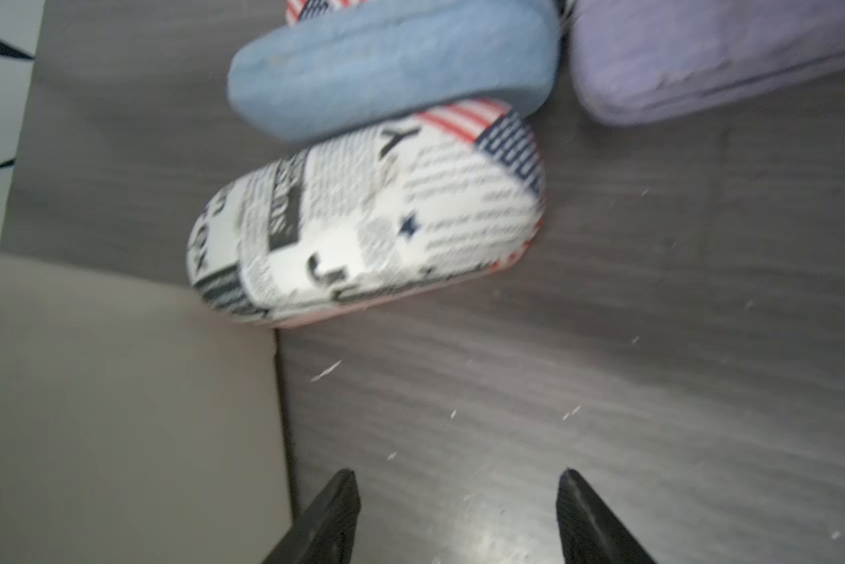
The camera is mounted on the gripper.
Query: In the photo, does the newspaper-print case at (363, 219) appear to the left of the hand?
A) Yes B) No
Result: A) Yes
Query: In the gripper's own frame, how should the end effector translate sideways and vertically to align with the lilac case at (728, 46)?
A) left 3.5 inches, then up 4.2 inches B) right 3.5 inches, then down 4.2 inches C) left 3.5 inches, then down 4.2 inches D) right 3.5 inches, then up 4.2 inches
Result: D) right 3.5 inches, then up 4.2 inches
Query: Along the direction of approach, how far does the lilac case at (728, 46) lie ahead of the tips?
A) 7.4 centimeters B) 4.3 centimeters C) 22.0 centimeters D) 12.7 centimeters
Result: A) 7.4 centimeters
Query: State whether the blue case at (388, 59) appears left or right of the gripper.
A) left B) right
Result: A) left
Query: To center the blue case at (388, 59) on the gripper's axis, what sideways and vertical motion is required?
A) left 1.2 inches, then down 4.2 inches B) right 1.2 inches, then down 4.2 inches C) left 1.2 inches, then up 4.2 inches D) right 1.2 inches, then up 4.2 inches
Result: C) left 1.2 inches, then up 4.2 inches
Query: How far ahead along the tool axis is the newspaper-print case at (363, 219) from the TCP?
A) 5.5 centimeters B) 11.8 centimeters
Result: A) 5.5 centimeters
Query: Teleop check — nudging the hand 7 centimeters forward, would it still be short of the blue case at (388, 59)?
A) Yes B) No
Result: A) Yes
